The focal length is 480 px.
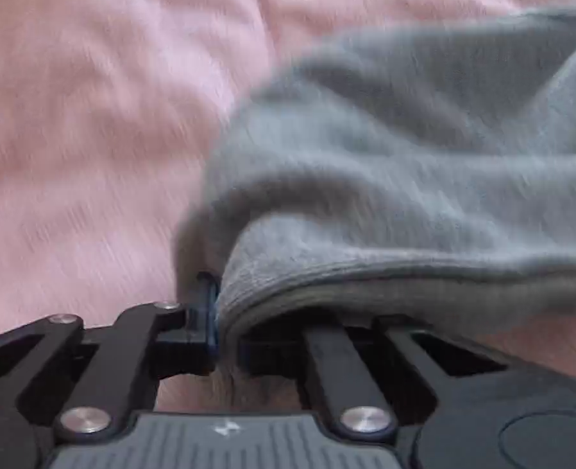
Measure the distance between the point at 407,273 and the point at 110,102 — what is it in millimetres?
213

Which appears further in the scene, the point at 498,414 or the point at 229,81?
the point at 229,81

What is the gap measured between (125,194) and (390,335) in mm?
176

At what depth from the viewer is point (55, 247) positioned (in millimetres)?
214

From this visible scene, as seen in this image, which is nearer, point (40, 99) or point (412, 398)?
point (412, 398)

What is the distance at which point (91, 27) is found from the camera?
0.276 meters

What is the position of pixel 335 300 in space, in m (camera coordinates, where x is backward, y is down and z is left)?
(-0.102, 0.014, -0.010)

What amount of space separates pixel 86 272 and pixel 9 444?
0.534 ft

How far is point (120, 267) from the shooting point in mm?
207

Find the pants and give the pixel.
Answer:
(464, 157)

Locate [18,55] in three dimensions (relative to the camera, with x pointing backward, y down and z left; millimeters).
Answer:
(-274, -119, 184)

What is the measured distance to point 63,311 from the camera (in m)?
0.191

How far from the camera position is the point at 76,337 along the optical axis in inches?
3.42

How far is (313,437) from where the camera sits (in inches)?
2.47

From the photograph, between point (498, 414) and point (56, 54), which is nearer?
point (498, 414)

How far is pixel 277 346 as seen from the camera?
0.100m

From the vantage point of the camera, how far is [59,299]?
0.195 meters

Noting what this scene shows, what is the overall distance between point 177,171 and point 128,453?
192mm

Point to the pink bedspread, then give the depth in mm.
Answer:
(47, 67), 267 mm
